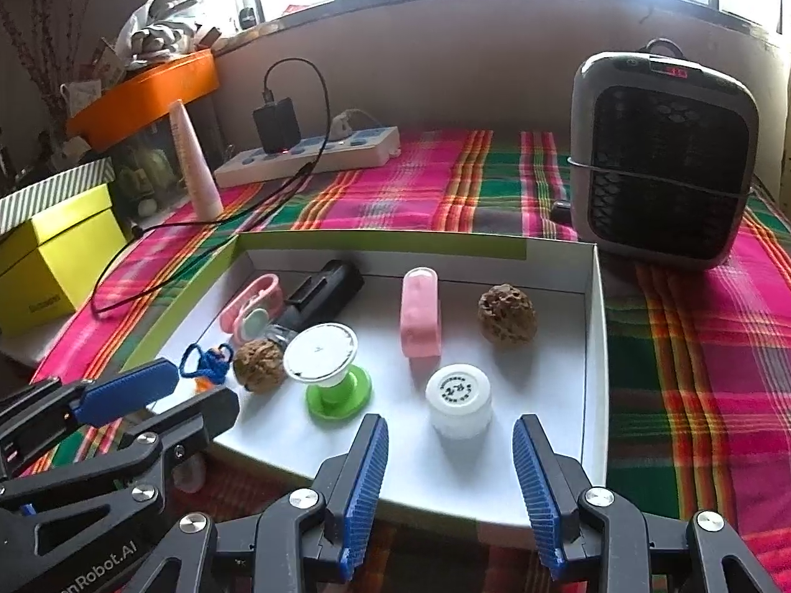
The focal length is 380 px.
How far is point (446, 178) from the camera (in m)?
0.347
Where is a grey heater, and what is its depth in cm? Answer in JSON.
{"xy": [661, 132], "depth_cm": 16.4}
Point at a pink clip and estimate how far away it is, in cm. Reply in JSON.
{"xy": [420, 289], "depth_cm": 19.0}
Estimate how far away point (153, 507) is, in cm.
6.7
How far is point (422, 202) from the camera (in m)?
0.312
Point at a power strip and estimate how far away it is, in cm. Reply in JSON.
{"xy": [364, 148], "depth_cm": 37.3}
